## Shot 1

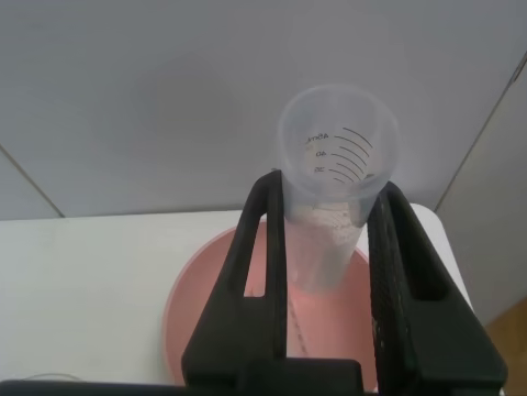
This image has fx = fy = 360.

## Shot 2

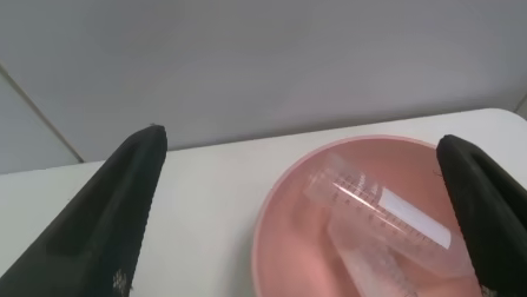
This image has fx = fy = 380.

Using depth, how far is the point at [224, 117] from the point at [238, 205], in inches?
approximately 2.8 in

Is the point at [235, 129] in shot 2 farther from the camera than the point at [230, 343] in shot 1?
yes

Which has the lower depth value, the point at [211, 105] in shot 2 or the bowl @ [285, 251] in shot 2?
the bowl @ [285, 251] in shot 2

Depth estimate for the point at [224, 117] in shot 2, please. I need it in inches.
approximately 12.1 in

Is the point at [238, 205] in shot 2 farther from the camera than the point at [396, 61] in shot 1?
yes

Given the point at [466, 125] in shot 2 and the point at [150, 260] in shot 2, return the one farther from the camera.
the point at [466, 125] in shot 2

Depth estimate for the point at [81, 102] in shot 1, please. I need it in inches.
approximately 10.4 in

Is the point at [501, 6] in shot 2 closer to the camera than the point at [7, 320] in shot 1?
yes

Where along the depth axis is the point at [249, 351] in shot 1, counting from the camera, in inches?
approximately 2.7 in

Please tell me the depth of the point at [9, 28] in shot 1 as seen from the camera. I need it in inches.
approximately 8.8 in

